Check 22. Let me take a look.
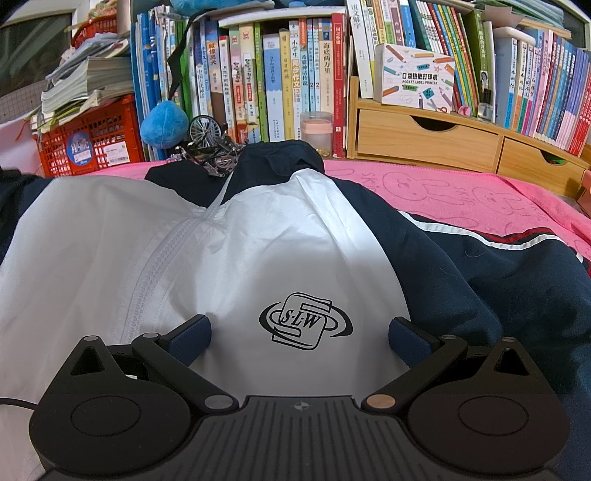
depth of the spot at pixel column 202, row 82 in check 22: 370 mm
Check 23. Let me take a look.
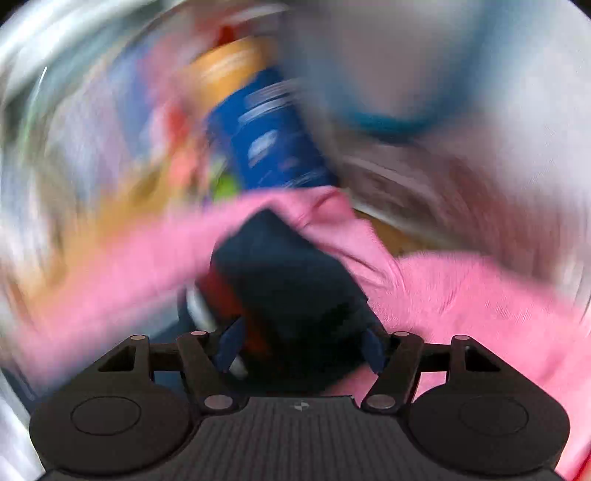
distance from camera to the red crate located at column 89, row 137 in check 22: 392 mm
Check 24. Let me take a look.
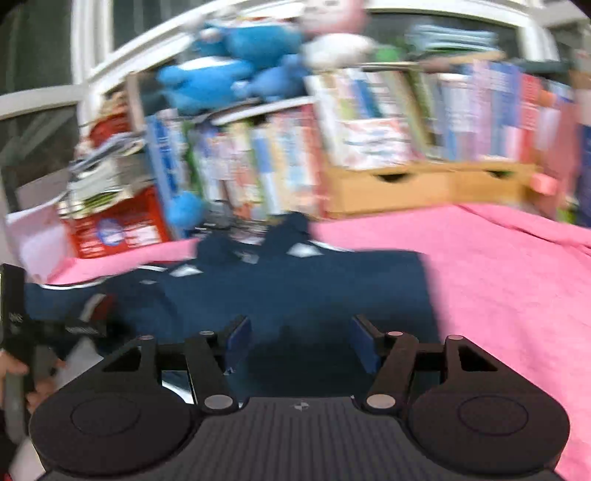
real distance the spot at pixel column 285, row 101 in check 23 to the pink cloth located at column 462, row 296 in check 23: 209 mm
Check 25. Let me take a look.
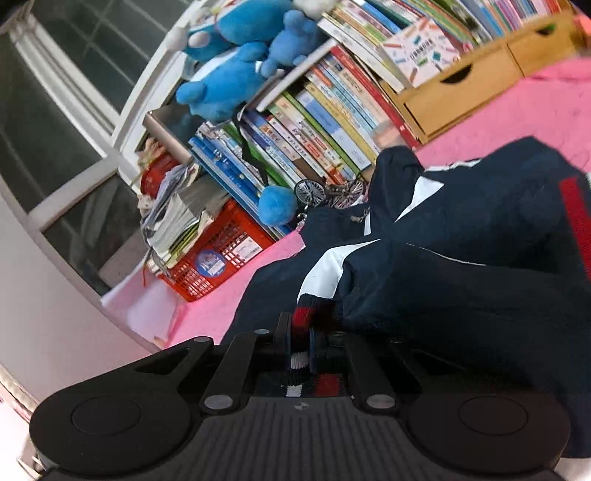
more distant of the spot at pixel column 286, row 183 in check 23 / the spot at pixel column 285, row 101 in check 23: The spot at pixel column 286, row 183 in check 23
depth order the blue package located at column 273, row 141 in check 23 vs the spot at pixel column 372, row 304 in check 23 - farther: The blue package located at column 273, row 141 in check 23
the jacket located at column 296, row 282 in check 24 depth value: 309 mm
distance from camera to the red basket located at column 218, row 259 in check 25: 645 mm
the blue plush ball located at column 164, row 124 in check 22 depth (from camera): 336 mm
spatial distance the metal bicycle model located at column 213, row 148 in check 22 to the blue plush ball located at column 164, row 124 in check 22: 86 mm
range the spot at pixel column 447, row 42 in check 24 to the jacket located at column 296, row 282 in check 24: 583 mm
